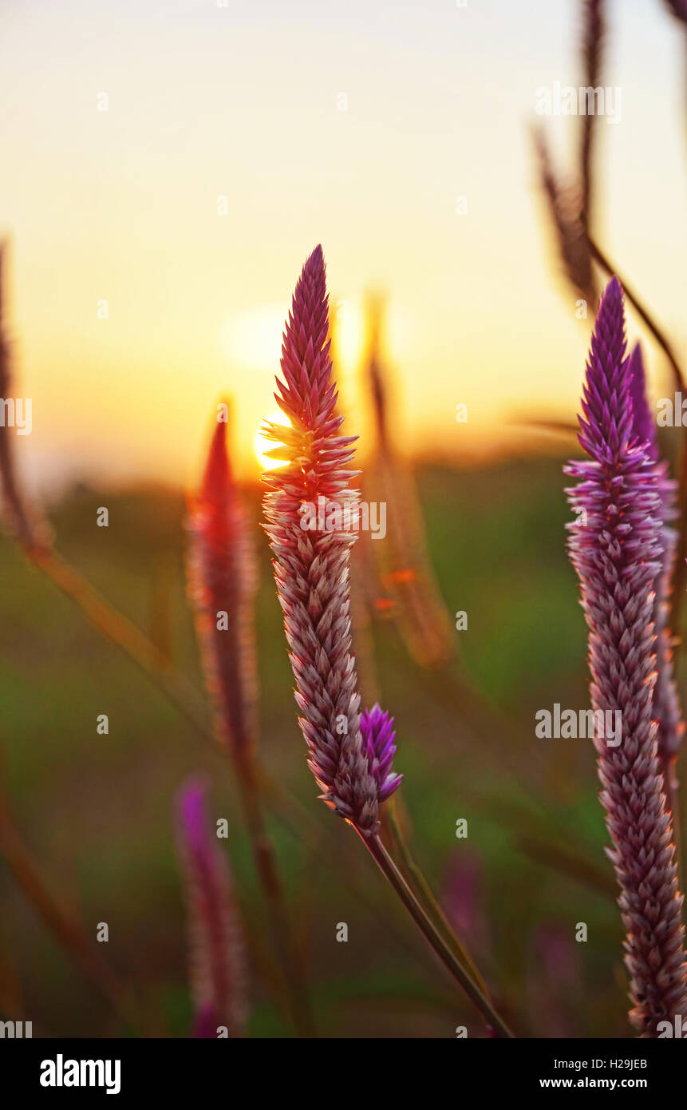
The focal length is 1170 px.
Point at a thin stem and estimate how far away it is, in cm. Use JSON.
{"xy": [432, 933], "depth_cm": 17.0}
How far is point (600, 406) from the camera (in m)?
0.18
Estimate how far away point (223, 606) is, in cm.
28.6
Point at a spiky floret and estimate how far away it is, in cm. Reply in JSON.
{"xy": [317, 557], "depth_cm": 17.1}
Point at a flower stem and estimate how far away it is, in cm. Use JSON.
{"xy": [273, 895], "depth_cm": 30.3}
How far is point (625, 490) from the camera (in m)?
0.18
